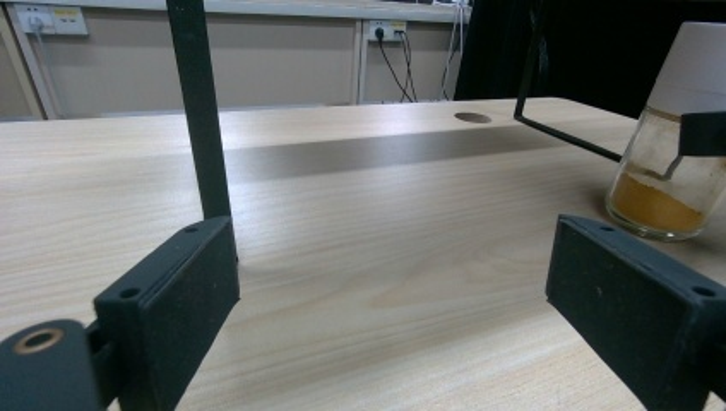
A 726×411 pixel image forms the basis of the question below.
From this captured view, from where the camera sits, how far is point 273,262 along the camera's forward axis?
0.571ft

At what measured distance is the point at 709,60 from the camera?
0.553 feet

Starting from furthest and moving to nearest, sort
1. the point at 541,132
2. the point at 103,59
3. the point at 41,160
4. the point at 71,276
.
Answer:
the point at 103,59
the point at 541,132
the point at 41,160
the point at 71,276

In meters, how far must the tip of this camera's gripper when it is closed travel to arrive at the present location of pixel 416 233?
0.092

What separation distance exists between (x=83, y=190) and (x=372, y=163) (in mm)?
189

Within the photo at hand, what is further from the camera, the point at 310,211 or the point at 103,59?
the point at 103,59

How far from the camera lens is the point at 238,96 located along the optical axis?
1.426 m

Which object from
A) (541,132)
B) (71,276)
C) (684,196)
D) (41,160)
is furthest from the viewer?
(541,132)

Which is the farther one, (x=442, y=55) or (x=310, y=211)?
(x=442, y=55)

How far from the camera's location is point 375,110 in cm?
42.0

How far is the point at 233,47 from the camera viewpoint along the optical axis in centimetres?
133.5

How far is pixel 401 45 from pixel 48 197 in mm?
1594

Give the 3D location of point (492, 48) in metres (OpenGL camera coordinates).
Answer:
(0.480, 0.589, -1.377)

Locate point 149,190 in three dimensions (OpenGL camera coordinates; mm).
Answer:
(-132, 10, -230)

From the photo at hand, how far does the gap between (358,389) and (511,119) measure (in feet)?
1.261

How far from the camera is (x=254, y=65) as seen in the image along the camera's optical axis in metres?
1.393

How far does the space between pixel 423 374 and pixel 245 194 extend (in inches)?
6.05

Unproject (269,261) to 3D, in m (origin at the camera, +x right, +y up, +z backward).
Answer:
(-0.044, -0.025, -0.175)

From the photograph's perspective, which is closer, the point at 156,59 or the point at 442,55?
the point at 156,59

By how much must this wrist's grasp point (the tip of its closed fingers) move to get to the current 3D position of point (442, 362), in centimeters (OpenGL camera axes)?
(1.9, -4.7, -1.8)

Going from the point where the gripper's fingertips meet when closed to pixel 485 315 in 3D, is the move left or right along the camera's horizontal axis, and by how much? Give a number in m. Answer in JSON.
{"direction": "right", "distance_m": 0.041}

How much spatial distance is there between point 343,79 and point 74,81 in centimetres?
93.7

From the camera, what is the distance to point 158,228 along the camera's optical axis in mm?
195

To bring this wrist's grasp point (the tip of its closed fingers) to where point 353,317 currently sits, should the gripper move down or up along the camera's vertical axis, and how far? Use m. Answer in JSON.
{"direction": "down", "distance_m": 0.036}

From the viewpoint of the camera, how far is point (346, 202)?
228 millimetres

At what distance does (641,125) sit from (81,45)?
1.496 m

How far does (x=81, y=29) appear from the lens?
1144mm
